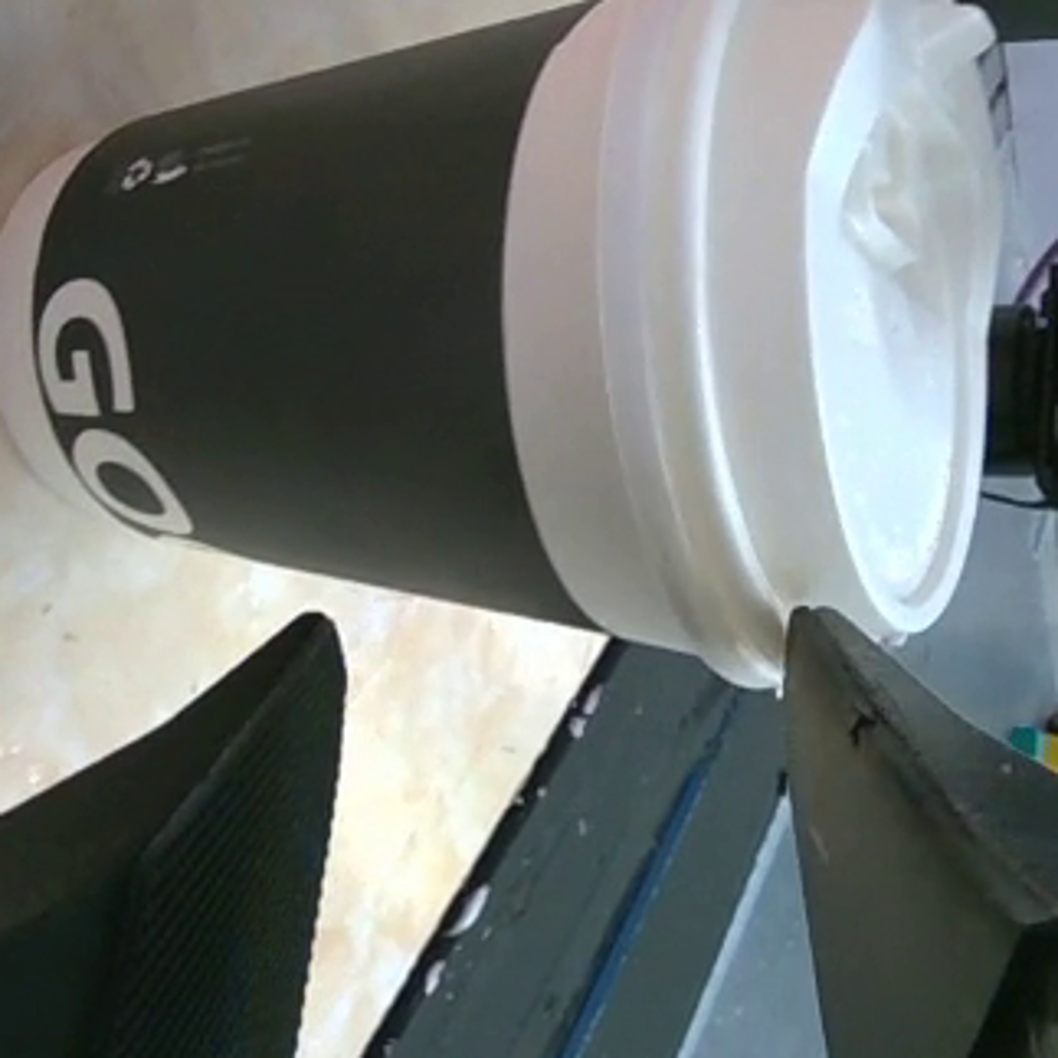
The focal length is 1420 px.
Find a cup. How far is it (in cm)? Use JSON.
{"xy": [486, 319], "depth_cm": 14.9}
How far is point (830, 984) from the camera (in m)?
0.12
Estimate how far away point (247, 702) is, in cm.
11.4
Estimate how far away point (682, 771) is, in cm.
41.0
